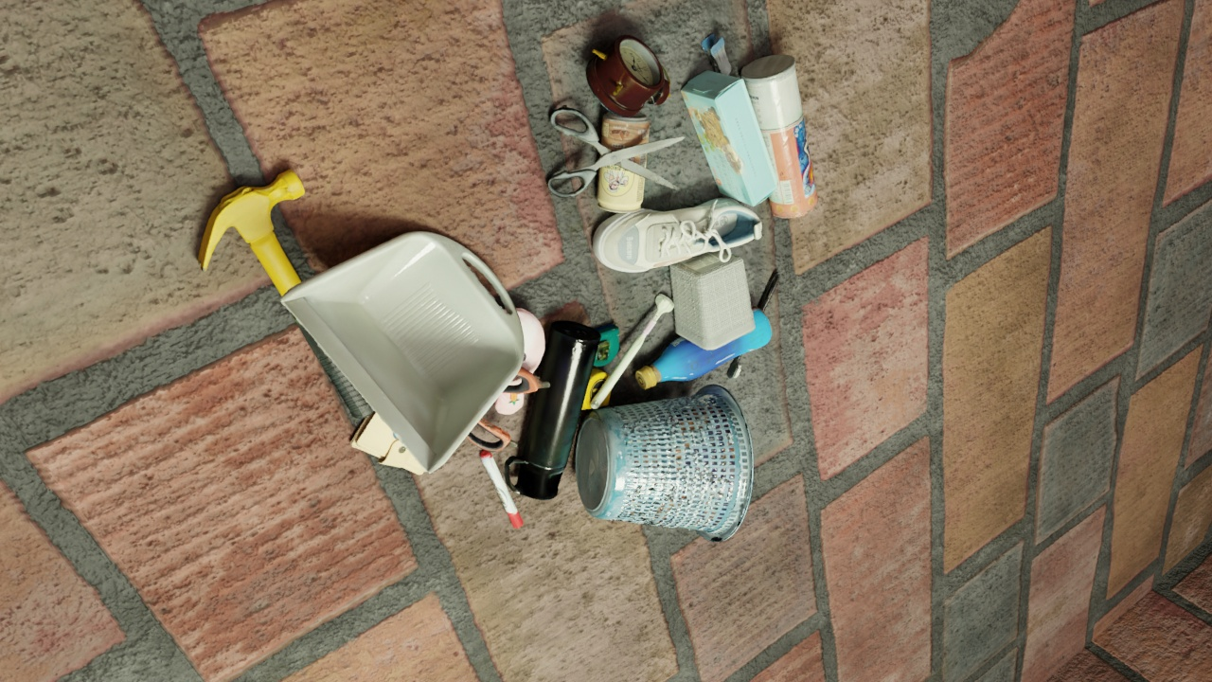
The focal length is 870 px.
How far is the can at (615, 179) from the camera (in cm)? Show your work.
Edge pixels: (624, 117), (616, 212)
True span across the line of sight ≈ 11.9 cm
Span in the image = √((624 − 616)² + (212 − 117)²) = 95 px
Depth = focal length × true span ÷ span in the image = 870 × 11.9 ÷ 95 = 109.0 cm
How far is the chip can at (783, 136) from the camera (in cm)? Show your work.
Edge pixels: (766, 55), (799, 217)
True span across the line of sight ≈ 22.6 cm
Span in the image = √((799 − 766)² + (217 − 55)²) = 165 px
Depth = focal length × true span ÷ span in the image = 870 × 22.6 ÷ 165 = 119.2 cm
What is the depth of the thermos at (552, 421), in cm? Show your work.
Edge pixels: (580, 323), (526, 496)
True span across the line of sight ≈ 24.3 cm
Span in the image = √((580 − 526)² + (496 − 323)²) = 181 px
Depth = focal length × true span ÷ span in the image = 870 × 24.3 ÷ 181 = 116.8 cm
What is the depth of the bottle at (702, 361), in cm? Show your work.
Edge pixels: (635, 376), (771, 327)
True span across the line of sight ≈ 21.2 cm
Span in the image = √((771 − 635)² + (376 − 327)²) = 145 px
Depth = focal length × true span ÷ span in the image = 870 × 21.2 ÷ 145 = 127.2 cm
